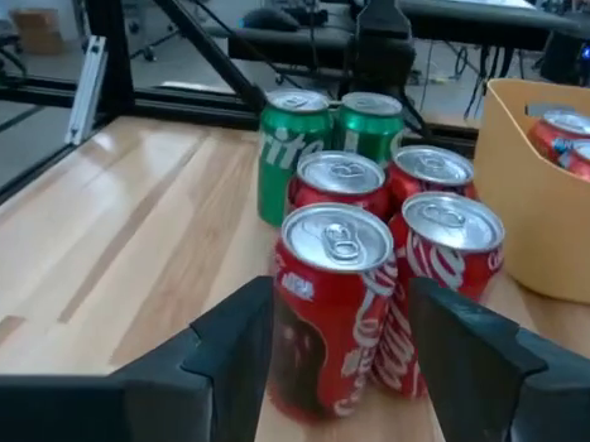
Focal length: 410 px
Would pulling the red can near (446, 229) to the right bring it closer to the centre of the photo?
no
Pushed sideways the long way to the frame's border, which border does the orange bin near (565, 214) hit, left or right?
left
